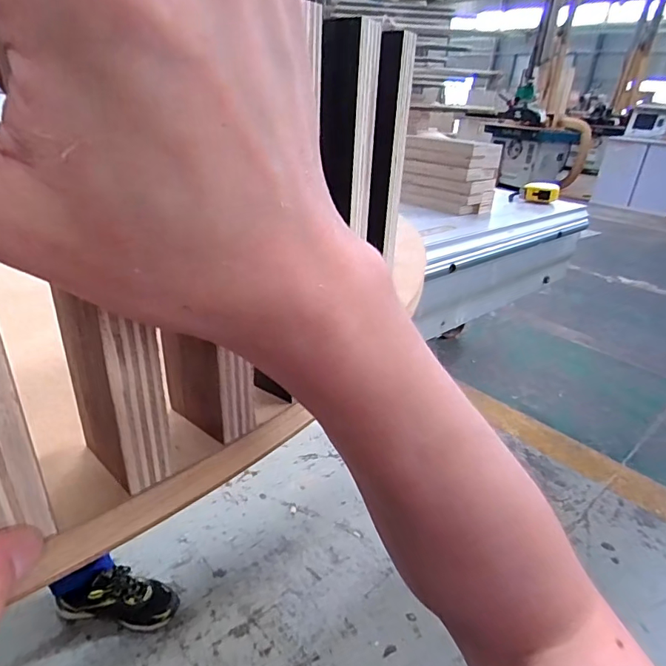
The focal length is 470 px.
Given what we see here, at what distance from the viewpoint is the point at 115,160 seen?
0.088 metres

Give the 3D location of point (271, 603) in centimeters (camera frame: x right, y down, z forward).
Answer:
(-13.9, 61.0, 105.9)

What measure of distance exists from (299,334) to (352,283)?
25mm

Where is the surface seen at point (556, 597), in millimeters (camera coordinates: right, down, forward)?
(107, 127, 225)

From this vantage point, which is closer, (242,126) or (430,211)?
(242,126)

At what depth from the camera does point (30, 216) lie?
0.094 m

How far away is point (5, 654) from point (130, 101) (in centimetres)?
126.1

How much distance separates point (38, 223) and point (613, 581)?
4.513 ft

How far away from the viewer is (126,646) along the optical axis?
963 mm

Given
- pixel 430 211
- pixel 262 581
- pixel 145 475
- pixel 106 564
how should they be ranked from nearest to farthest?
pixel 145 475
pixel 430 211
pixel 106 564
pixel 262 581

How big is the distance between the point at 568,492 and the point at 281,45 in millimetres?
1570

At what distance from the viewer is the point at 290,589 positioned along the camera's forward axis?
3.567ft

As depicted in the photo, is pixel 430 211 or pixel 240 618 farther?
pixel 240 618

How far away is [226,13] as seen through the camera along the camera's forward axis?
3.72 inches

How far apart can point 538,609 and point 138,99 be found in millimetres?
256

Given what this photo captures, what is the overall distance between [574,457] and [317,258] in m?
1.609

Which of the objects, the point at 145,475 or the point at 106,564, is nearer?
the point at 145,475

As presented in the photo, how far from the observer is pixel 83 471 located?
18.1 cm

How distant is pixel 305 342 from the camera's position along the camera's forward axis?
5.20 inches

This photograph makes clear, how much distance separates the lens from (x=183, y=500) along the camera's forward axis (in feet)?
0.637

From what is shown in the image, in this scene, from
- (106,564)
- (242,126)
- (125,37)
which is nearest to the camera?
(125,37)

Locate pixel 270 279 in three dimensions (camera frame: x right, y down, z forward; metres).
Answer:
(-0.016, -0.014, 0.121)

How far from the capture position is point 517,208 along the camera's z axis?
3.123ft
